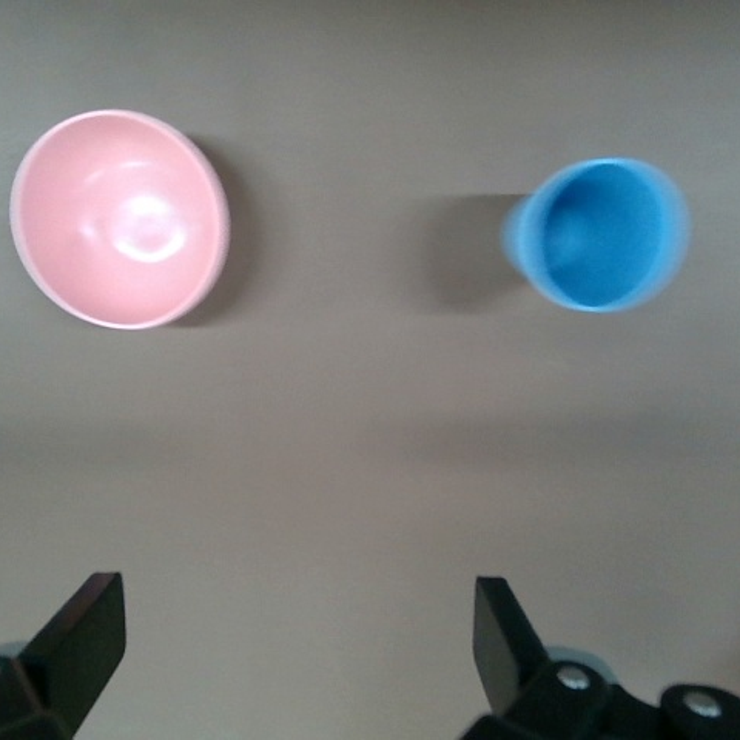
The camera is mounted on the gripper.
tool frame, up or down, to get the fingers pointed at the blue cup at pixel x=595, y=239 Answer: You'd move up.
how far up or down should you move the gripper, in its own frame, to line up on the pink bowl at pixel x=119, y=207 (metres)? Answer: The gripper should go 0.146 metres up.
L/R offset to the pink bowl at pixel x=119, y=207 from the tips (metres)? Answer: Estimate: 0.146 metres left.
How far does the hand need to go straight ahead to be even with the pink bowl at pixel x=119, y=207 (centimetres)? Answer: Close to 27.7 centimetres.
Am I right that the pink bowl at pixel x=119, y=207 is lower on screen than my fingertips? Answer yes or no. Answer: No.
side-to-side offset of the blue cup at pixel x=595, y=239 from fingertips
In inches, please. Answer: Maybe 7.3 inches right.
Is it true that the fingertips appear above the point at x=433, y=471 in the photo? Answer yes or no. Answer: No.
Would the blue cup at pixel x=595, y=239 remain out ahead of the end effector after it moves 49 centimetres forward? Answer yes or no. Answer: No.
